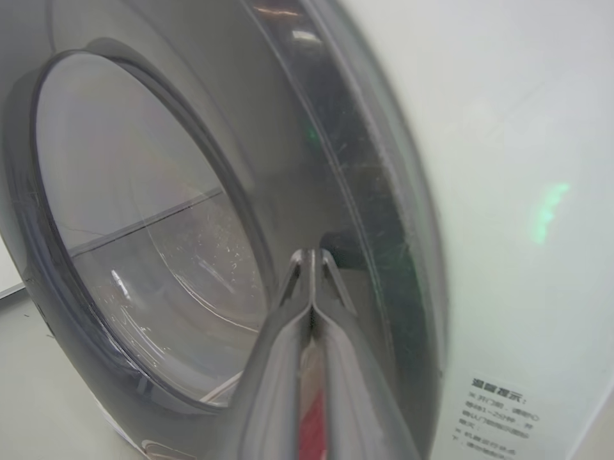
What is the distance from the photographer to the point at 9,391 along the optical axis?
0.59 meters

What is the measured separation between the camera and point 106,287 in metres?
0.30

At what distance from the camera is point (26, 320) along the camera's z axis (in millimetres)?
799

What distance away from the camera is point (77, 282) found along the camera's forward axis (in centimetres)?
29.7

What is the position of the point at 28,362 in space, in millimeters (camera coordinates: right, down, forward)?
(-644, 305, 663)

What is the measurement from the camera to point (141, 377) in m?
0.29

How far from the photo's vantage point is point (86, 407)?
56.1 centimetres

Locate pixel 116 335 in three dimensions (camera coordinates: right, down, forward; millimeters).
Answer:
(-189, 104, 296)

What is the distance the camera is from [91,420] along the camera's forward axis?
1.761 feet

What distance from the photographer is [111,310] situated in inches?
11.79

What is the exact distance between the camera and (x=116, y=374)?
0.29m

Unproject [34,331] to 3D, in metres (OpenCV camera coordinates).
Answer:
(-0.709, 0.263, 0.757)
